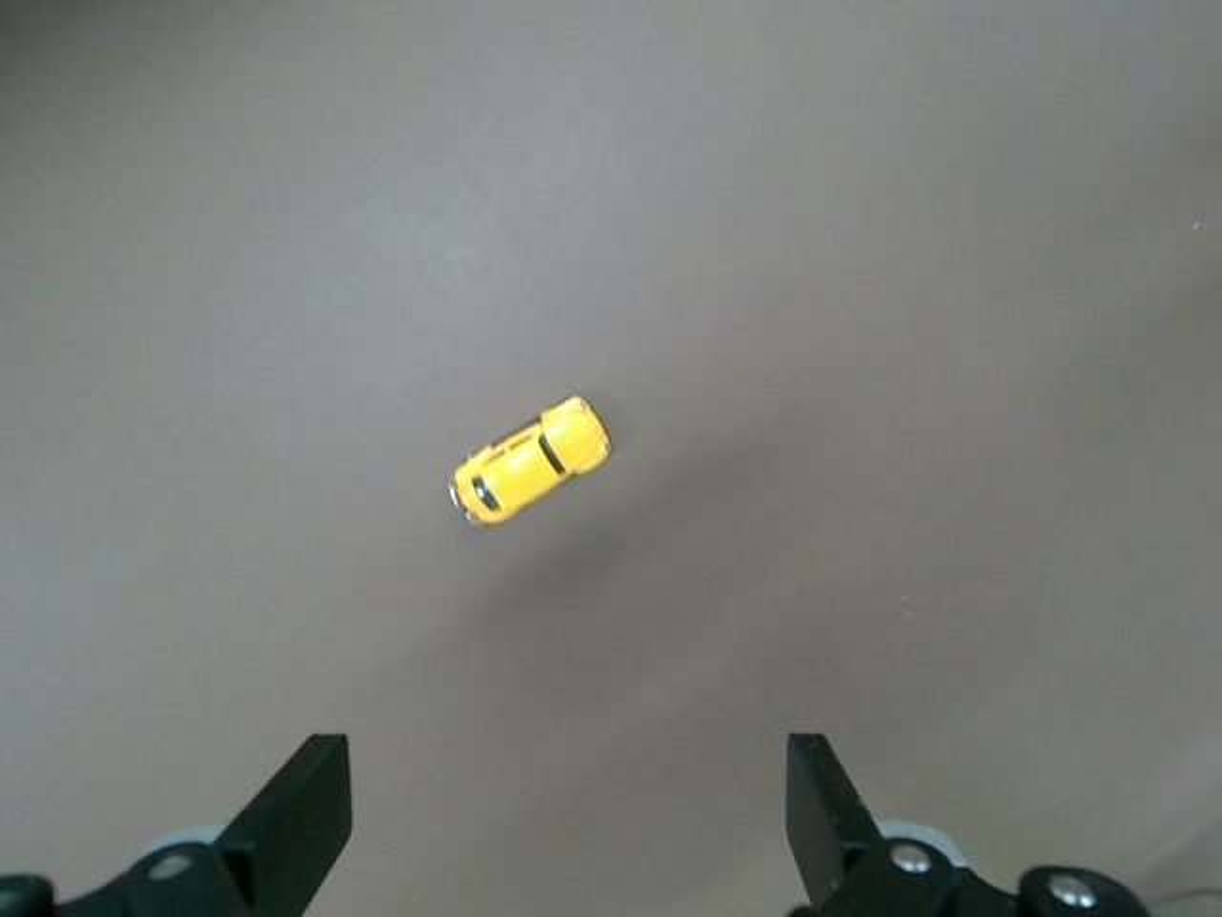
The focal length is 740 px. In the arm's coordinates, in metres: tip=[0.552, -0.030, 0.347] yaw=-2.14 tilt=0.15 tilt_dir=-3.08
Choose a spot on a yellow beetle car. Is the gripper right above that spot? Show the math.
Yellow beetle car: at (520, 469)
Going straight down, the gripper lands at: (556, 458)
Offset right in the image ≈ -0.023 m
Offset up in the image ≈ -0.004 m
Image right, in the arm's axes = (cos(yaw), sin(yaw)) = (cos(-2.14), sin(-2.14)) = (-0.539, -0.842)
Image up, in the arm's axes = (-sin(yaw), cos(yaw)) = (0.842, -0.539)
Move = offset right × image right + offset up × image up = -0.023 × (-0.539, -0.842) + (-0.004) × (0.842, -0.539) = (0.009, 0.022) m
New position = tip + move = (0.552, -0.030) + (0.009, 0.022) = (0.561, -0.008) m
Distance to move = √(0.009² + 0.022²) = 0.024 m
Lined up (within 0.02 m)? 0.024 ≥ 0.02, so no
